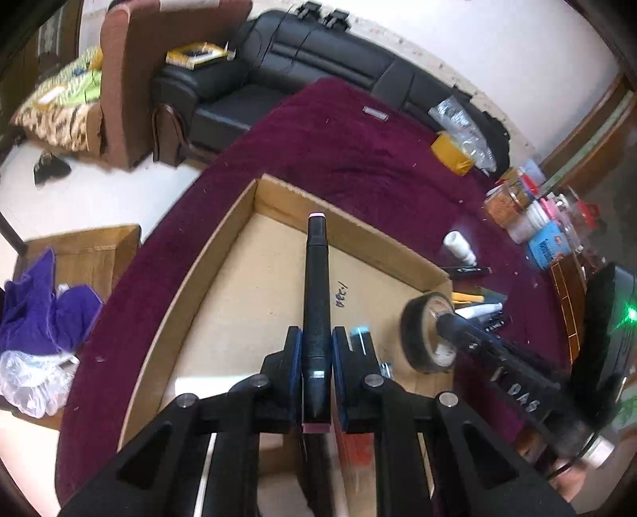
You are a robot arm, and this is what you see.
Point (182, 368) and the black marker @ (316, 286) are 10.2 centimeters apart.
The distance between the camera and the black sofa @ (279, 75) comes out to 99.8 centimeters.
Comparing the black marker @ (316, 286) and the open cardboard box @ (223, 254), the smaller distance from the camera belongs to the black marker.
The distance of the black sofa @ (279, 75) from the open cardboard box @ (223, 254) is about 131.4 centimeters.
distance from point (479, 400) to point (191, 367) is roughly 30.0 centimeters
The vector from point (462, 186) to point (266, 371) has a length of 53.9 centimeters.
From the viewpoint of this photo, point (479, 400) is 21.1 centimeters away.
The camera sees point (462, 186) at a depth of 44.6 centimeters.
